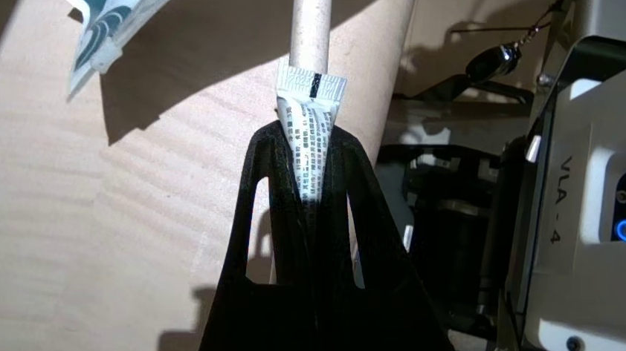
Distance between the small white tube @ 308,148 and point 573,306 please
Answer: Looks like 26.9 cm.
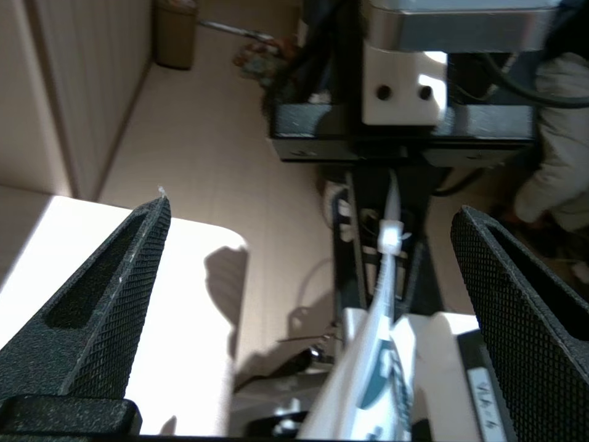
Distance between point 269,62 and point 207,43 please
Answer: Looks like 34.0 cm.
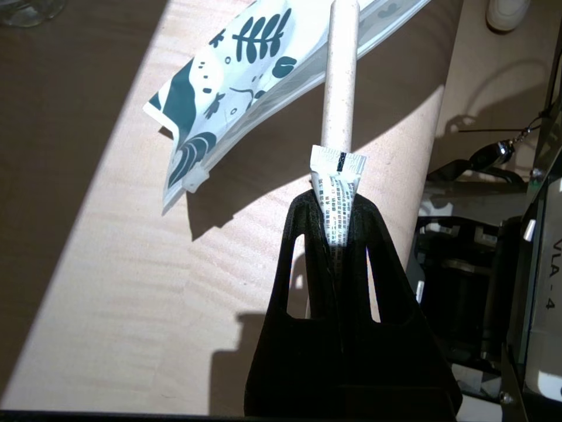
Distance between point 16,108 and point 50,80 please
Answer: Looks like 2.9 cm.
